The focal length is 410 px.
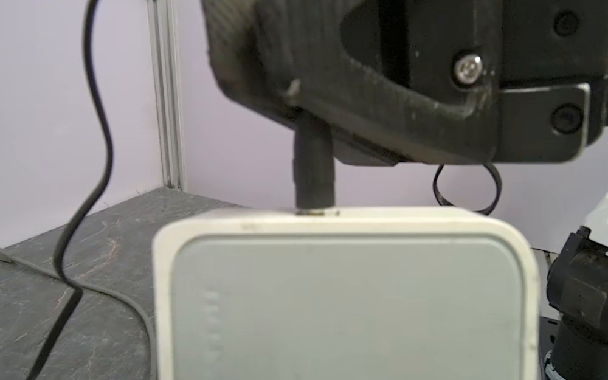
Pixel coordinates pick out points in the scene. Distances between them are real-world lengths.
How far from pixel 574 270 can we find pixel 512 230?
358 millimetres

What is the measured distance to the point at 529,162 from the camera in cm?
11.3

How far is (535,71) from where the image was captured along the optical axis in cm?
11.1

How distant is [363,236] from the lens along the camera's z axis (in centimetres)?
7.2

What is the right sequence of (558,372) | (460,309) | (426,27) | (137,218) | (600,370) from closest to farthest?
(460,309) → (426,27) → (600,370) → (558,372) → (137,218)

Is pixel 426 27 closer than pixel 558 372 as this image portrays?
Yes

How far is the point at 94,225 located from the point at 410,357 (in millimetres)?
737

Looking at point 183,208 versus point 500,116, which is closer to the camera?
point 500,116

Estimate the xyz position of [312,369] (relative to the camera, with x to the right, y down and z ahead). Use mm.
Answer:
(2, 30, 73)

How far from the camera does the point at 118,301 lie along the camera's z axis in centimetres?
51.6

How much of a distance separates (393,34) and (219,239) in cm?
7.4

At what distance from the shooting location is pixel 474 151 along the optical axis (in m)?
0.107

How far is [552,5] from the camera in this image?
10.6 centimetres

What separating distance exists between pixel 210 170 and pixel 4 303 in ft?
1.522

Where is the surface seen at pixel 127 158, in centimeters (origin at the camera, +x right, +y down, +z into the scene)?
(-34.5, -5.5, 85.2)

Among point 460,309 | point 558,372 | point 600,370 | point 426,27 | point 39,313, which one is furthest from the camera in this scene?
point 39,313

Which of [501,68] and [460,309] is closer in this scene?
[460,309]

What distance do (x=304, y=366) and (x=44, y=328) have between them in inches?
19.50

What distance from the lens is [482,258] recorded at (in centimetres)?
7.0

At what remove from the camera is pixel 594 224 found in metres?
0.356

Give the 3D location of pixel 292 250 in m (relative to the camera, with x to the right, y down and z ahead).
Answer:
(-0.002, 0.010, 0.072)

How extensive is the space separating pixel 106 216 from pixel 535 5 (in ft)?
2.501

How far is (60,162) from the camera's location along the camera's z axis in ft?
2.381
